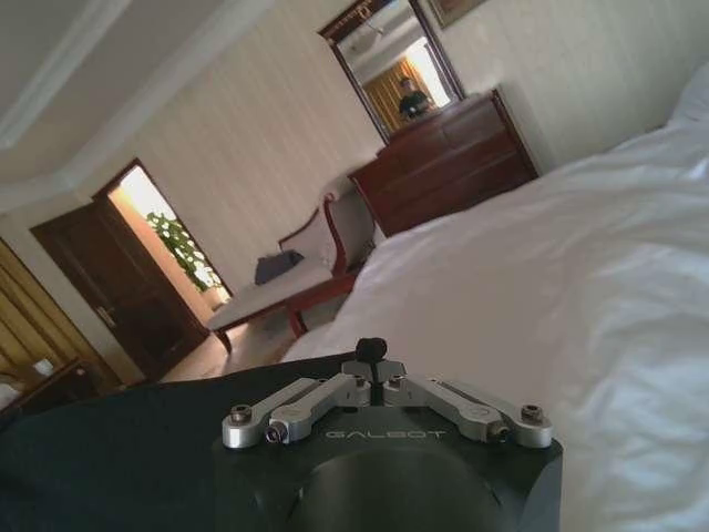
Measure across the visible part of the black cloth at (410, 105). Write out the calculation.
Physical size ≈ 22.1 cm
Edge pixels: (399, 109), (427, 100)
Size in pixels = sqrt((427 - 399)^2 + (109 - 100)^2) = 29 px
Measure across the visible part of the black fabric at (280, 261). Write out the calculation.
Physical size ≈ 46.4 cm
Edge pixels: (254, 274), (298, 253)
Size in pixels = sqrt((298 - 254)^2 + (274 - 253)^2) = 49 px
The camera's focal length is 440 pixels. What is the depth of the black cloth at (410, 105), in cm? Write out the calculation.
Depth = focal length * physical size / size in pixels = 440 * 22.1 / 29 = 335.3 cm
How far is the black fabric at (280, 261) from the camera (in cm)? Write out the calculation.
Depth = focal length * physical size / size in pixels = 440 * 46.4 / 49 = 416.7 cm
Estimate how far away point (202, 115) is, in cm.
395.4
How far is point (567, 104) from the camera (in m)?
2.971
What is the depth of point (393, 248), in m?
1.579
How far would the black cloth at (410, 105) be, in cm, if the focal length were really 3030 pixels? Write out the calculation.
Depth = focal length * physical size / size in pixels = 3030 * 22.1 / 29 = 2309.1 cm
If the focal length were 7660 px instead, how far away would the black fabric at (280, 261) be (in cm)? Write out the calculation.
Depth = focal length * physical size / size in pixels = 7660 * 46.4 / 49 = 7253.6 cm
